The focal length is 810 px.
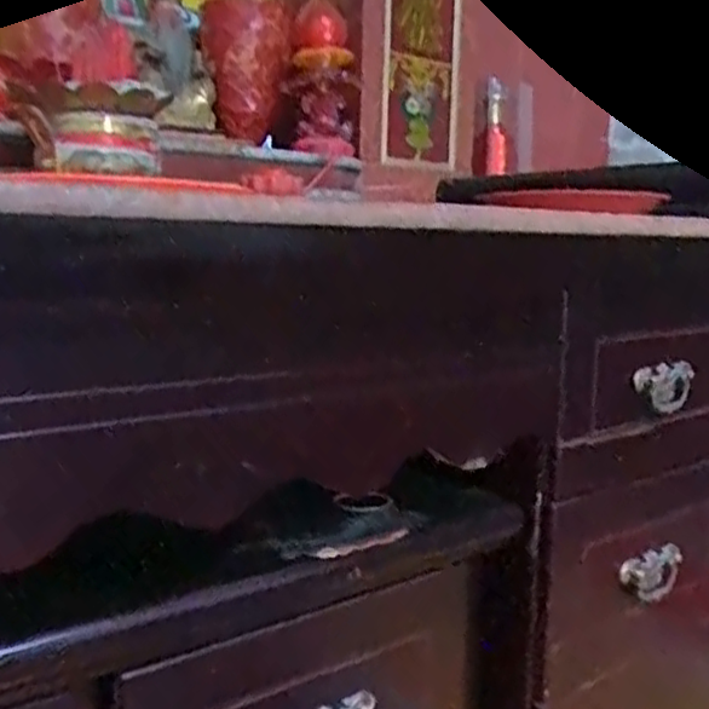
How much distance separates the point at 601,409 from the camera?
2.262ft

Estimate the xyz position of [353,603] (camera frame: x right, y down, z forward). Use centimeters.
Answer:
(0.0, 17.4, 56.7)

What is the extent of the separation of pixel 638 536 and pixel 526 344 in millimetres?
251

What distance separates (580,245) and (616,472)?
0.716ft

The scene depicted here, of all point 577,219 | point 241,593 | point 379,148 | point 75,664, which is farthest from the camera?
point 379,148

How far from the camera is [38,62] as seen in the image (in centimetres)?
96.8

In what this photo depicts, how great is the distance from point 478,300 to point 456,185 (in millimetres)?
769

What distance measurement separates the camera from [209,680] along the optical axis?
19.73 inches

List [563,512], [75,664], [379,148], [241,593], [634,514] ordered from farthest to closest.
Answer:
[379,148] → [634,514] → [563,512] → [241,593] → [75,664]

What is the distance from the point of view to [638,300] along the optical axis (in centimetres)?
69.4

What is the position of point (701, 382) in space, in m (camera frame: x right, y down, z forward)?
(0.329, 0.027, 0.774)

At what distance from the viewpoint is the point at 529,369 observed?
24.93 inches

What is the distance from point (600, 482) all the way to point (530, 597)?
0.116 meters

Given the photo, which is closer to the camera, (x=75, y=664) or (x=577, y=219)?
(x=75, y=664)

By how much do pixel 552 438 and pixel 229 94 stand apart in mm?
838

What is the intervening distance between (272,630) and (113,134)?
0.472 metres

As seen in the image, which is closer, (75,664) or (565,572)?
(75,664)

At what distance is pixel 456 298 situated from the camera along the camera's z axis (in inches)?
23.49

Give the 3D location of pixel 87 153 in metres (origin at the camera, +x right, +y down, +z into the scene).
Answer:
(-0.239, -0.180, 0.722)

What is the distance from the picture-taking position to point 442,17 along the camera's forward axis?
1253 mm

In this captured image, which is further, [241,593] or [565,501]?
[565,501]

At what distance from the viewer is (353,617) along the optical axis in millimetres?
573

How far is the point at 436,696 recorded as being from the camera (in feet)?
2.079
